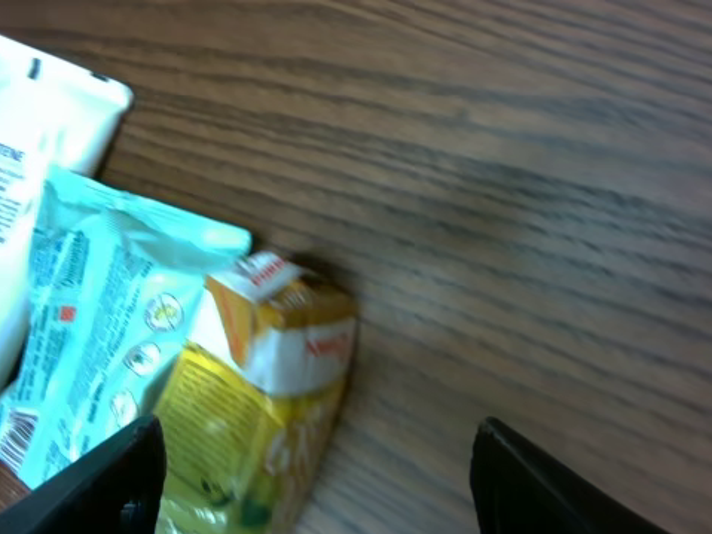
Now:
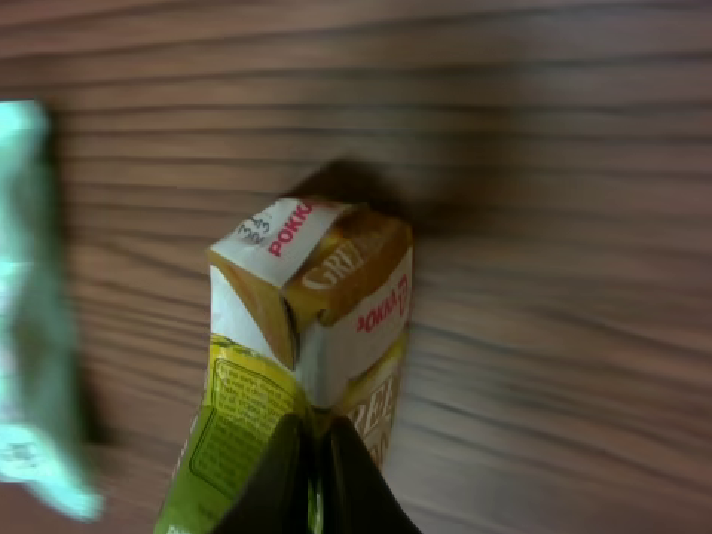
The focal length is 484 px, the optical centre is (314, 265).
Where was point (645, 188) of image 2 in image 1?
[703, 472]
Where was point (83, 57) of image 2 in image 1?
[297, 211]
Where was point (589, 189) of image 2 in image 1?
[657, 456]
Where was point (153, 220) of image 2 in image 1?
hidden
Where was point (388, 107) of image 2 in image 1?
[519, 338]
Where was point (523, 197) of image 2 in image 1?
[604, 442]
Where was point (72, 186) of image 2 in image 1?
hidden
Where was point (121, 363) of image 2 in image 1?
hidden
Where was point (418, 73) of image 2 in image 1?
[550, 323]
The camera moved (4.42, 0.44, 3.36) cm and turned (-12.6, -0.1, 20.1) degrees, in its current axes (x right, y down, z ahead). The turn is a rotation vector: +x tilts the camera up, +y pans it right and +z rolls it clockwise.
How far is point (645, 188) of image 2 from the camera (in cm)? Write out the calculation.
Same point in image 1: (703, 472)
Lens distortion: small
With the camera's turn undone = (703, 472) rotated by (12.6, 0.1, -20.1) degrees = (718, 220)
Disparity in x = 718 - 645 = 73 px
Pixels from centre = 718 - 314 = 404 px
Depth = (focal length × move right - pixels from centre × move ahead) / disparity = (484 × 4.42 - 404 × 3.36) / 73 = (2139.28 - 1357.44) / 73 = 781.84 / 73 = 10.7 cm
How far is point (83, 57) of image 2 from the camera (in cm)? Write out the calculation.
Same point in image 1: (297, 211)
Lens distortion: small
With the camera's turn undone = (297, 211) rotated by (12.6, 0.1, -20.1) degrees = (260, 111)
Disparity in x = 260 - 83 = 177 px
Pixels from centre = 260 - 314 = -54 px
Depth = (focal length × move right - pixels from centre × move ahead) / disparity = (484 × 4.42 - (-54) × 3.36) / 177 = (2139.28 - (-181.44)) / 177 = 2320.72 / 177 = 13.1 cm
